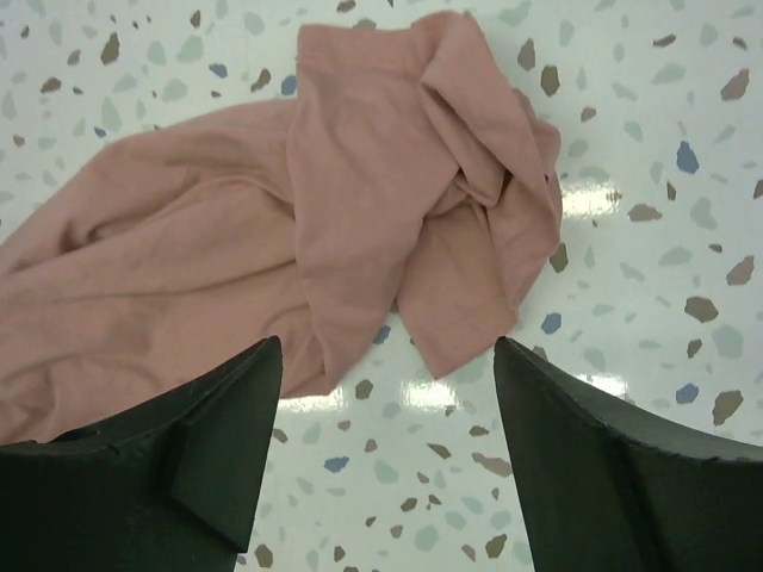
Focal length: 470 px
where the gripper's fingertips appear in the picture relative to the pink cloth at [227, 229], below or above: below
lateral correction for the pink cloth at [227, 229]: left
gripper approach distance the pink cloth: 6 in
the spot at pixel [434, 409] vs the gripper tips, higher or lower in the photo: lower
